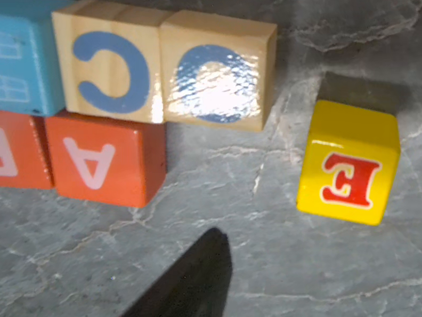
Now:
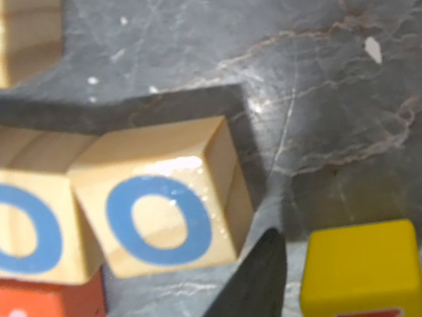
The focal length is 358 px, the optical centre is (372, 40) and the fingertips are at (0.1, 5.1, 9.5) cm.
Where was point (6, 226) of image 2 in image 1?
[107, 70]
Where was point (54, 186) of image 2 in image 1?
[148, 37]
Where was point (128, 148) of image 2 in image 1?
[202, 13]
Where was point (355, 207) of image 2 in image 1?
[372, 82]
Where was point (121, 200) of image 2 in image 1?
[192, 59]
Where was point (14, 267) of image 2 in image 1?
[109, 107]
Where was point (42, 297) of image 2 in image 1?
[128, 134]
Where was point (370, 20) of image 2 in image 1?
out of view
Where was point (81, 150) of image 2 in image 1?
[165, 16]
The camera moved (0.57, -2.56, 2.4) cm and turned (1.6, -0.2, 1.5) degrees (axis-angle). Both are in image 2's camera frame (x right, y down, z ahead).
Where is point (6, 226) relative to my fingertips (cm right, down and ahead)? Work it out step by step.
In image 1: (107, 70)
Lens distortion: small
With the camera's turn undone = (107, 70) rotated by (-1.6, 0.2, -1.5) degrees = (109, 87)
Parallax in y = 87 − 226 = -139 px
Pixels from centre = 87 − 40 = 47 px
Depth = (focal length × move down − pixels from centre × move ahead) / parallax = (358 × (-2.56) − 47 × 2.4) / (-139) = (-916.48 − 112.8) / (-139) = -1029.28 / (-139) = 7.4 cm
Right of the camera ≈ -7.6 cm
Down from the camera ≈ 3.6 cm
From the fingertips = (right, down, depth) − fingertips = (-7.6, 3.6, 7.4) − (0.1, 5.1, 9.5) = (-7.7, -1.5, -2.1) cm
Between the fingers? no
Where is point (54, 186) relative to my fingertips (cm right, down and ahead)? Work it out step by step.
In image 1: (148, 37)
Lens distortion: small
With the camera's turn undone = (148, 37) rotated by (-1.6, 0.2, -1.5) degrees = (150, 53)
Parallax in y = 53 − 186 = -133 px
Pixels from centre = 53 − 40 = 13 px
Depth = (focal length × move down − pixels from centre × move ahead) / parallax = (358 × (-2.56) − 13 × 2.4) / (-133) = (-916.48 − 31.2) / (-133) = -947.68 / (-133) = 7.1 cm
Right of the camera ≈ -6.3 cm
Down from the camera ≈ 2.7 cm
From the fingertips = (right, down, depth) − fingertips = (-6.3, 2.7, 7.1) − (0.1, 5.1, 9.5) = (-6.4, -2.4, -2.4) cm
Between the fingers? no
